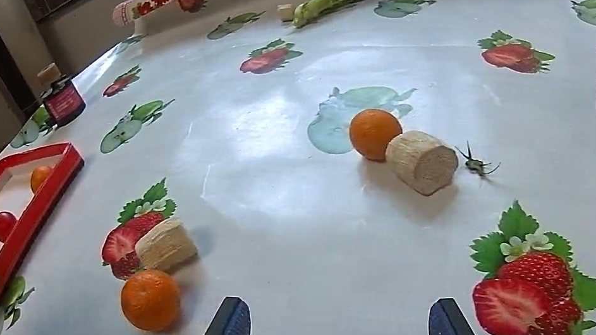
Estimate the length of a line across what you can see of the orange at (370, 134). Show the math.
Real size: about 3.3 cm
Edge pixels: (359, 153), (386, 111)
Size in the image = sqrt((386 - 359)^2 + (153 - 111)^2) = 50 px
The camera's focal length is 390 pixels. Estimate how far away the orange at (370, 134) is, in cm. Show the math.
Depth = focal length * real size / size in the image = 390 * 3.3 / 50 = 25.7 cm
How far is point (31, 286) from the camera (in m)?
0.26
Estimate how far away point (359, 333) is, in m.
0.18
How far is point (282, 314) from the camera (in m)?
0.20
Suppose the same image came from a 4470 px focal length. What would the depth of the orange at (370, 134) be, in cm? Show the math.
Depth = focal length * real size / size in the image = 4470 * 3.3 / 50 = 295.0 cm
